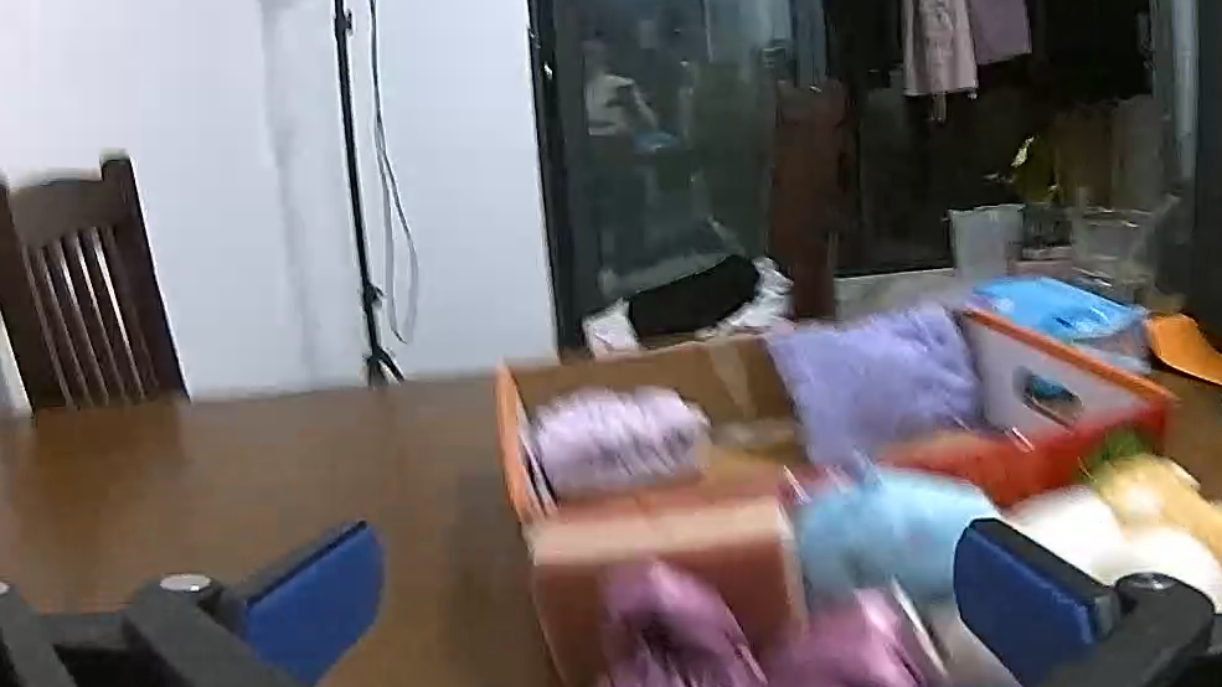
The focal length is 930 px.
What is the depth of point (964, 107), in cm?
349.9
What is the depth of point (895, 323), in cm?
59.7
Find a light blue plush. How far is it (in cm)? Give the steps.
Location: (892, 527)
Opposite edges: (896, 470), (898, 584)
Size in pixels = sqrt((898 - 896)**2 + (584 - 470)**2) = 114 px
Real size ~ 4.3 cm
Distance = focal length * real size / size in pixels = 930 * 4.3 / 114 = 35.1 cm
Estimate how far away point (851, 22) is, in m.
3.339
